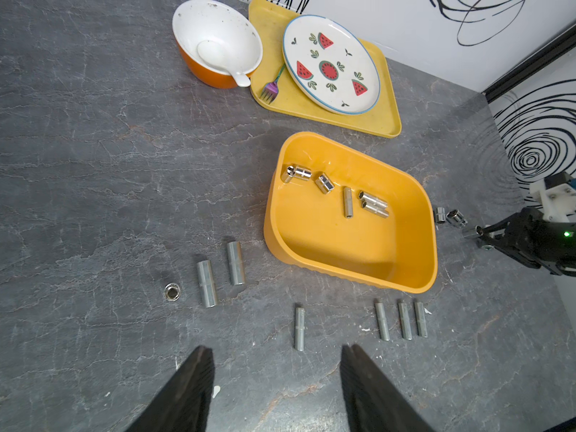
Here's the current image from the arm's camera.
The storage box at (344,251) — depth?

0.358 meters.

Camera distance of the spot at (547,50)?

0.631 meters.

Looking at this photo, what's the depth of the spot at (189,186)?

0.298 meters.

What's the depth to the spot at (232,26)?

0.348 meters.

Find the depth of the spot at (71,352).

0.209 meters.

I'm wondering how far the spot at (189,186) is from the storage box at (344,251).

0.230 meters.

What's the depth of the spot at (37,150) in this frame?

0.244 meters.

